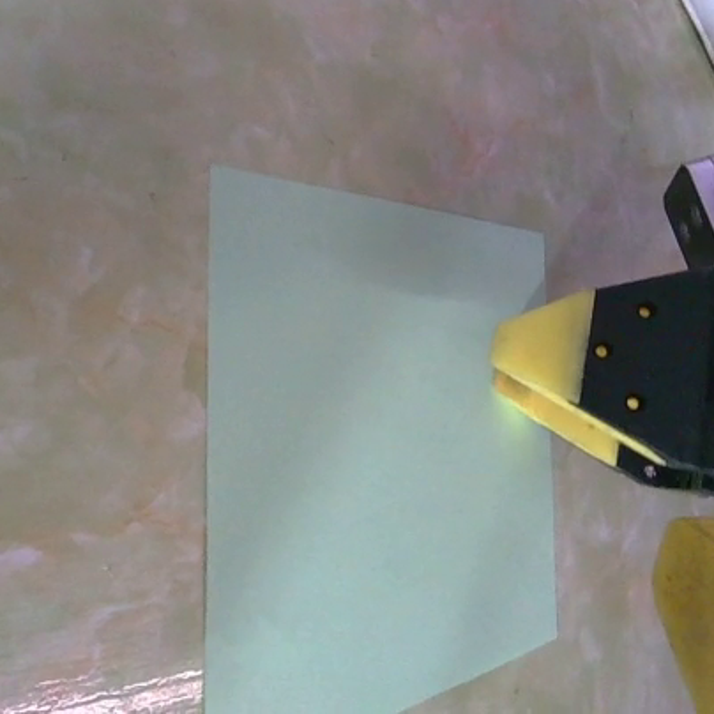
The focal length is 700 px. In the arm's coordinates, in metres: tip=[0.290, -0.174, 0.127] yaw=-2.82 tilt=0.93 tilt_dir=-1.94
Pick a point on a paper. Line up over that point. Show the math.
Paper: at (380, 568)
Spot straight below the gripper: (26, 451)
Gap right in the image ~ 0.135 m
Gap up in the image ~ -0.048 m
Image right, in the arm's axes = (cos(yaw), sin(yaw)) = (cos(-2.82), sin(-2.82)) = (-0.949, -0.316)
Image up, in the arm's axes = (-sin(yaw), cos(yaw)) = (0.316, -0.949)
Move = gap right * image right + gap up * image up = 0.135 * (-0.949, -0.316) + (-0.048) * (0.316, -0.949) = (-0.143, 0.003) m
New position = tip + move = (0.290, -0.174) + (-0.143, 0.003) = (0.147, -0.171) m
Distance to move = sqrt((-0.143)**2 + 0.003**2) = 0.143 m
Lined up before the move (within 0.02 m)? 0.143 >= 0.02, so no
